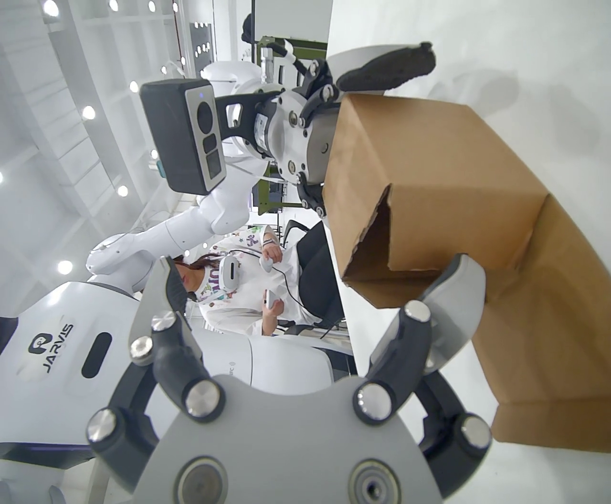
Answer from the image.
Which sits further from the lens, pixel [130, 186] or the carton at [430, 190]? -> Pixel [130, 186].
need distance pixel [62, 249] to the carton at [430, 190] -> 5.42 metres.
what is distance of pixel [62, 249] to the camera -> 3.59 metres.
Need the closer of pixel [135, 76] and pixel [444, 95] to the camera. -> Pixel [444, 95].
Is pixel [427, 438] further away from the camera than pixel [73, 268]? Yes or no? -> No.
